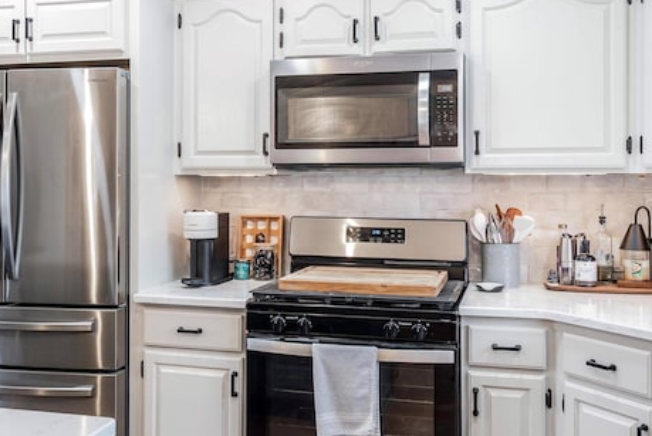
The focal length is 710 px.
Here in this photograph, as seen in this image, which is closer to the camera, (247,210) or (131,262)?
(131,262)

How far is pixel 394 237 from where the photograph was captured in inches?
122

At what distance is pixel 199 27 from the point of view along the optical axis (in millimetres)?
3100

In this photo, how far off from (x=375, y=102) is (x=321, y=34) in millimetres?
394

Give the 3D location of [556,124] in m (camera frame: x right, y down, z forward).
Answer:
(0.89, -0.36, 2.76)

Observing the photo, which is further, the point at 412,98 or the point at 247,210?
the point at 247,210

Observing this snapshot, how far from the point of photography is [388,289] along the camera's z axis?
2.58 m

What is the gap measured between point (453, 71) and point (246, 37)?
91 cm

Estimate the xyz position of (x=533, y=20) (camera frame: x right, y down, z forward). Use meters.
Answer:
(0.81, -0.77, 2.77)

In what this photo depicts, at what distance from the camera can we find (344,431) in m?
2.49

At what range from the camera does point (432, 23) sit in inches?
113

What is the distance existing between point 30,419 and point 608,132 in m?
2.29

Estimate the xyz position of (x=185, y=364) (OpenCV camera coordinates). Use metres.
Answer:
(-0.55, 0.58, 2.77)

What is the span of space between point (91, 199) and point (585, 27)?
2016mm

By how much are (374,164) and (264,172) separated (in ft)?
1.67

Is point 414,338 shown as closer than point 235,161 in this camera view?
Yes

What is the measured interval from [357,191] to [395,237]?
30 centimetres

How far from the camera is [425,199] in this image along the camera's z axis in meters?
3.16

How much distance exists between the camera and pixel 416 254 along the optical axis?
3.06 m

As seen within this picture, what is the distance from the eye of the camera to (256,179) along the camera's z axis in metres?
3.38

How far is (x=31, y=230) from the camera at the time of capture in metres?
2.78
